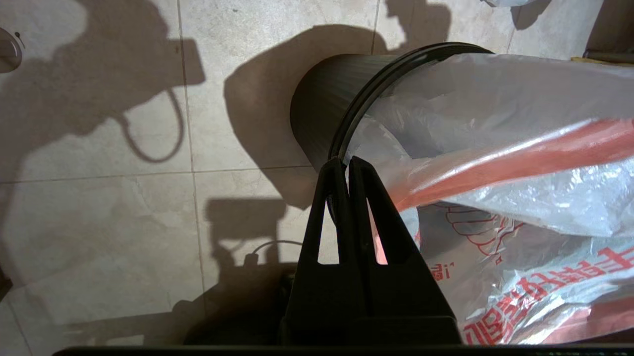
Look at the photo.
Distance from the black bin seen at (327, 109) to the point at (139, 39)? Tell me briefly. It comes to 11.6 inches.
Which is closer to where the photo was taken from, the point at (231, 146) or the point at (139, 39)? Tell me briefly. It looks like the point at (139, 39) is nearer.
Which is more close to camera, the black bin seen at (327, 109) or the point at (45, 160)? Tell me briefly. The black bin seen at (327, 109) is nearer.
